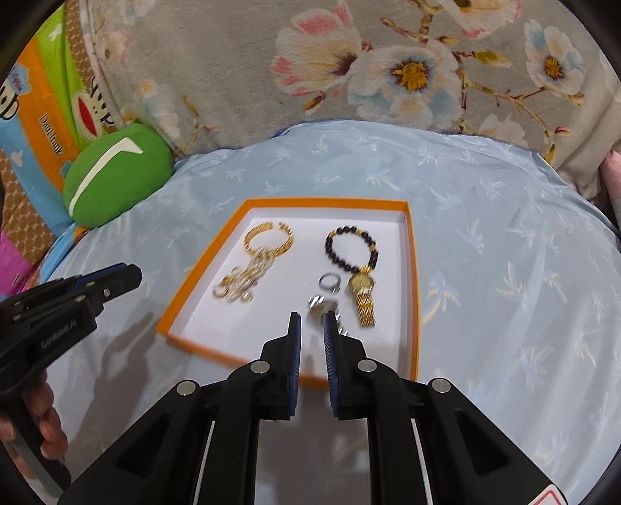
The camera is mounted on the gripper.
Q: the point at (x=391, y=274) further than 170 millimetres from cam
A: yes
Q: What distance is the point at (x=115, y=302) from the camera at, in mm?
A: ~244 millimetres
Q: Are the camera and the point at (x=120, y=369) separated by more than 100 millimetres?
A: yes
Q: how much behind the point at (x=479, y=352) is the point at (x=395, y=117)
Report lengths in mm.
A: ~236 millimetres
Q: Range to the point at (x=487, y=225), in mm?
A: ~242 millimetres
